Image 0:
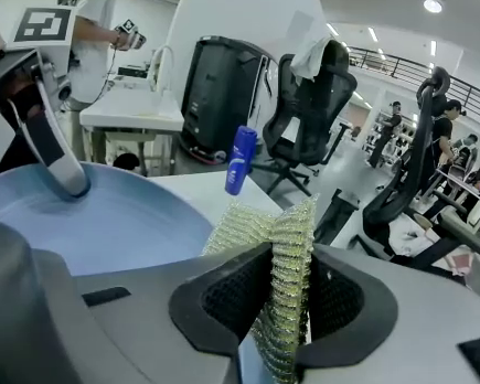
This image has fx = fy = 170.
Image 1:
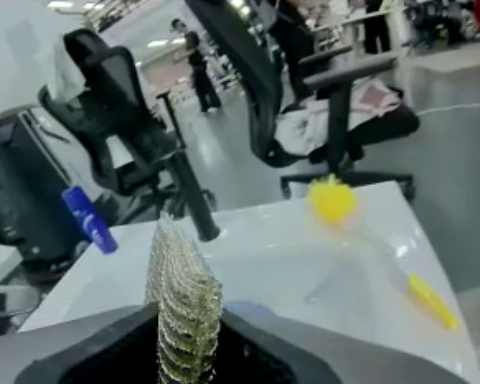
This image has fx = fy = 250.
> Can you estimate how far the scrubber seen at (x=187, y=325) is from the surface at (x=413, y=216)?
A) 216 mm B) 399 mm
B) 399 mm
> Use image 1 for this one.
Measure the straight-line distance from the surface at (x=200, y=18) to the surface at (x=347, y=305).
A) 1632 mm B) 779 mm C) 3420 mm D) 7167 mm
B) 779 mm
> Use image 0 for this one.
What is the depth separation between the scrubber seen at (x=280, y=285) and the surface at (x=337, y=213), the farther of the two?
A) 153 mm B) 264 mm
A) 153 mm
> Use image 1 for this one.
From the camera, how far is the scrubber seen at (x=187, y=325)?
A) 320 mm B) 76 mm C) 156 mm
B) 76 mm
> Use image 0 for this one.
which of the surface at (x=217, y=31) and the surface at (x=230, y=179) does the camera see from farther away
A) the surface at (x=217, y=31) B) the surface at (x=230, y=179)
A) the surface at (x=217, y=31)
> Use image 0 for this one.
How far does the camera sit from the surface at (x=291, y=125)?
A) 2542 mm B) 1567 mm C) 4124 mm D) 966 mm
D) 966 mm
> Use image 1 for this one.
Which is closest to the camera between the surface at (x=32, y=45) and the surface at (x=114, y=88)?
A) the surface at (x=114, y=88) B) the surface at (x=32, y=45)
A) the surface at (x=114, y=88)
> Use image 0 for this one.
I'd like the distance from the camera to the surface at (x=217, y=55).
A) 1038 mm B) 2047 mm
A) 1038 mm
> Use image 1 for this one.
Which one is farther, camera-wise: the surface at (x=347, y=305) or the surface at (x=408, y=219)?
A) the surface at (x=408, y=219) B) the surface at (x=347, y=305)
A) the surface at (x=408, y=219)
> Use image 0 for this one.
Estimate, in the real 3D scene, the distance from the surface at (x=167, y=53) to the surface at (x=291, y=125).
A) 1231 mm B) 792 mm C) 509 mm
A) 1231 mm
